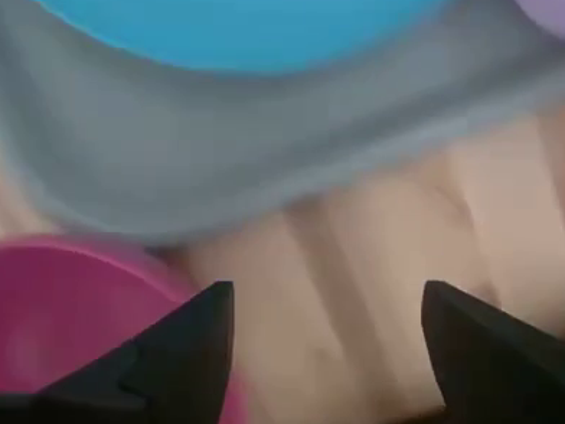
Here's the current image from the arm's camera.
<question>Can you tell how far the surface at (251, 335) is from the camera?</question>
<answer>roughly 25.1 centimeters</answer>
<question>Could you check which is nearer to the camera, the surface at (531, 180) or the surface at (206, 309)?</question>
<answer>the surface at (206, 309)</answer>
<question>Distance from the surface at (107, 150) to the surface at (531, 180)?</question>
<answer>roughly 21.0 centimeters</answer>
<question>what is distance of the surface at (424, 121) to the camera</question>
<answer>roughly 22.2 centimeters</answer>
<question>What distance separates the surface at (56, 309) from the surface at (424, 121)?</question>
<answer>roughly 20.3 centimeters</answer>
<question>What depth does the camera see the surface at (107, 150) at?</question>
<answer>roughly 22.8 centimeters</answer>
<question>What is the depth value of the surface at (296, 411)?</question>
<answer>roughly 26.1 centimeters</answer>
